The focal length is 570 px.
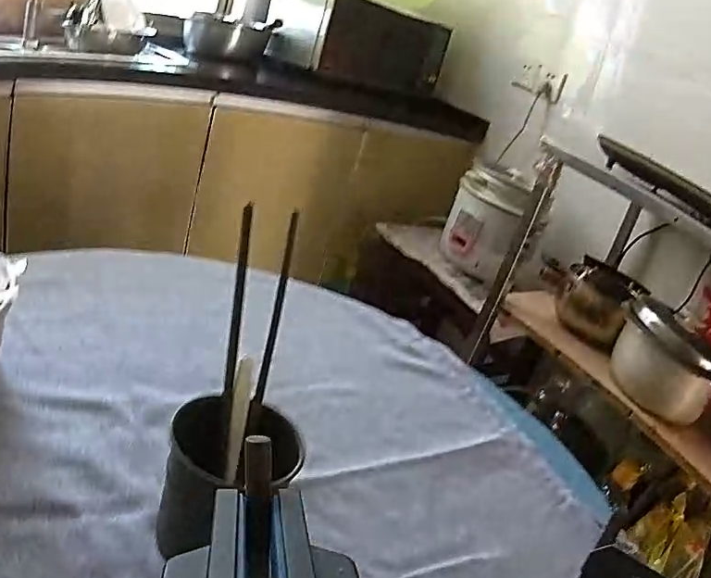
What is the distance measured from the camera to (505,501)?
49.9cm

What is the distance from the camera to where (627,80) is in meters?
1.284

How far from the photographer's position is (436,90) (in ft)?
5.849

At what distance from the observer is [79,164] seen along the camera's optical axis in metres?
1.035

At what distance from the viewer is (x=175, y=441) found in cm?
29.6

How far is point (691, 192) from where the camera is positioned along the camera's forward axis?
839 millimetres

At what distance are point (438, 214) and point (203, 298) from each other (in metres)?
1.159

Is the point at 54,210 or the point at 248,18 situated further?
the point at 248,18

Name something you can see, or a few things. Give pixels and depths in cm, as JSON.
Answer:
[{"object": "black cup", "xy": [193, 502], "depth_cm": 29.5}, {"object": "counter", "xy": [126, 67], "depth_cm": 100.2}, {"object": "white spoon", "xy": [243, 387], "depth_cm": 34.6}]

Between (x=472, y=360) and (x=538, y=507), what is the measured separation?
581mm

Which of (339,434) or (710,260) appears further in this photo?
(710,260)

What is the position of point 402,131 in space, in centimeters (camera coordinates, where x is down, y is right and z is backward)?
(-41.9, 13.4, -148.6)

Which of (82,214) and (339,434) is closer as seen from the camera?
(339,434)

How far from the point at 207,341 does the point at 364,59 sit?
118.5 centimetres

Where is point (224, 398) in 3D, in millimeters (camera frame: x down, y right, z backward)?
(68, -81, -344)

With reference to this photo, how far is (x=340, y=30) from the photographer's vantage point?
1414 mm

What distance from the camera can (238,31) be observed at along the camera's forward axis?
1.441 metres

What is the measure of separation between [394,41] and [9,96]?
41.24 inches
